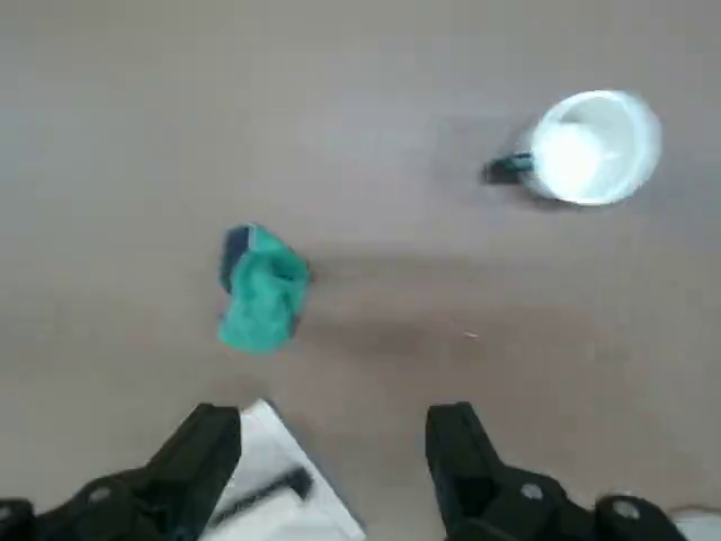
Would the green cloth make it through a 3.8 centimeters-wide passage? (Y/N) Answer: N
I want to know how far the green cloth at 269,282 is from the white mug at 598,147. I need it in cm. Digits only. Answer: 36.2
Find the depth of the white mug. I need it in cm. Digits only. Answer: 43.5
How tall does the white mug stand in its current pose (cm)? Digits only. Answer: 7.6
